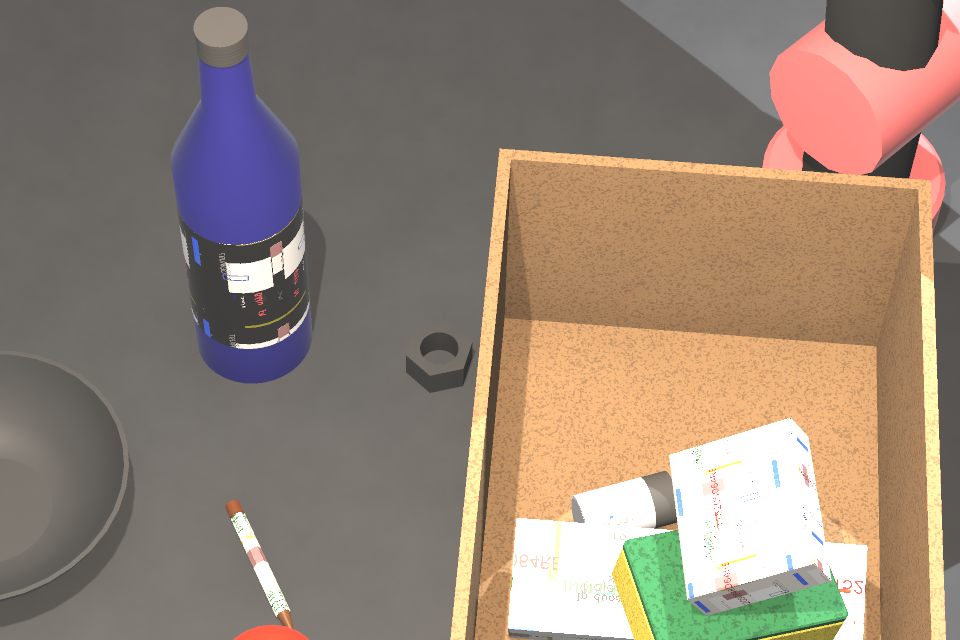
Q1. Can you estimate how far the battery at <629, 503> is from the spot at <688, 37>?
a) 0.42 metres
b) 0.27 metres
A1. a

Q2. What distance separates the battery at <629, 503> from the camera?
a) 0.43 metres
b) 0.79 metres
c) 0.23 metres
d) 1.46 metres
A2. d

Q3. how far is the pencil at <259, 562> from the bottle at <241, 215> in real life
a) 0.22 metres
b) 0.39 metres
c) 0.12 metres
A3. a

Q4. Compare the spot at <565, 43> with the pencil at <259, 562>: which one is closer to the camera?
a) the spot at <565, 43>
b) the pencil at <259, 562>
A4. b

